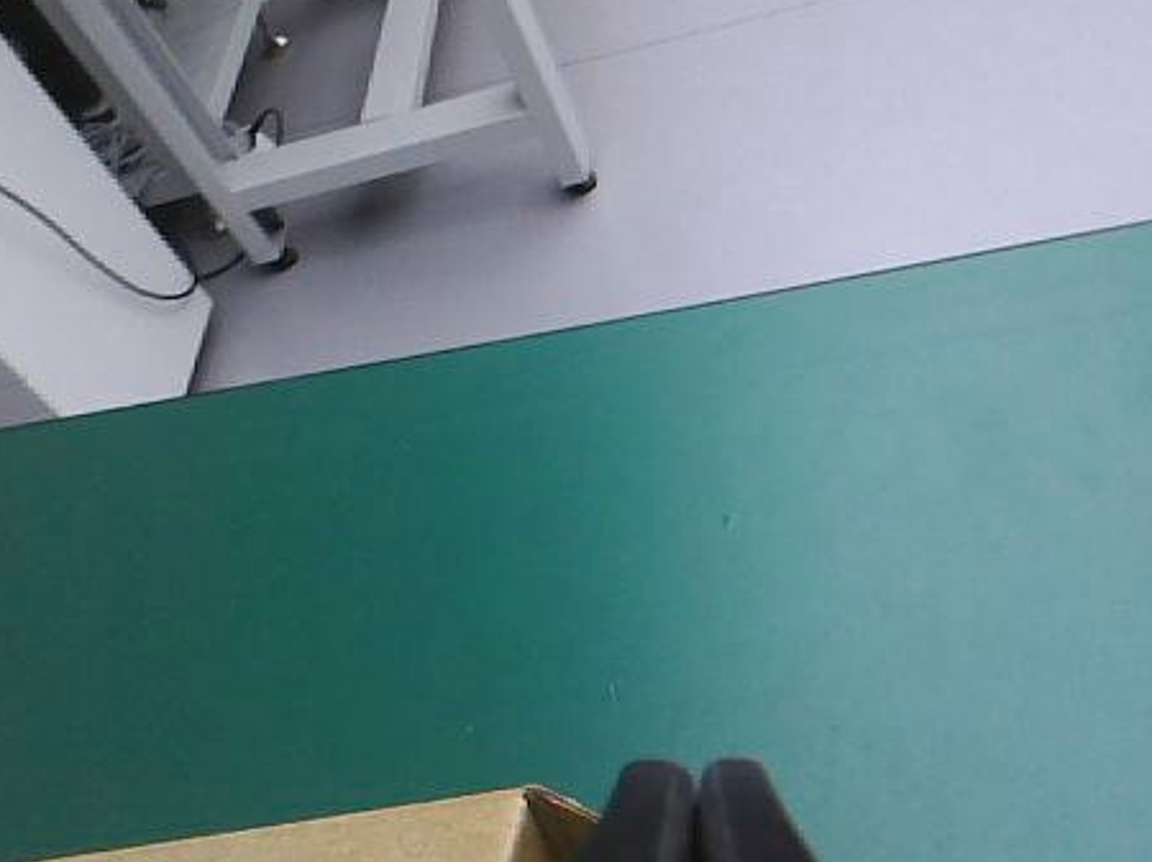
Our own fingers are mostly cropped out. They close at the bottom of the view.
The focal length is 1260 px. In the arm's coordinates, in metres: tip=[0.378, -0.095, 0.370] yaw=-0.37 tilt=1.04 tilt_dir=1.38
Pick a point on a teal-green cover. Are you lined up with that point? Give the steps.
Teal-green cover: pixel (1015, 553)
Where the gripper would land, going straight down: below the image
Gap right in the image ≈ 0.040 m
Gap up in the image ≈ 0.240 m
Image right, in the arm's axes = (cos(yaw), sin(yaw)) = (cos(-0.37), sin(-0.37)) = (0.932, -0.362)
Image up, in the arm's axes = (-sin(yaw), cos(yaw)) = (0.362, 0.932)
Move = gap right × image right + gap up × image up = 0.040 × (0.932, -0.362) + 0.240 × (0.362, 0.932) = (0.124, 0.209) m
New position = tip + move = (0.378, -0.095) + (0.124, 0.209) = (0.502, 0.114) m
Distance to move = √(0.124² + 0.209²) = 0.243 m
Lined up (within 0.02 m)? 0.243 ≥ 0.02, so no
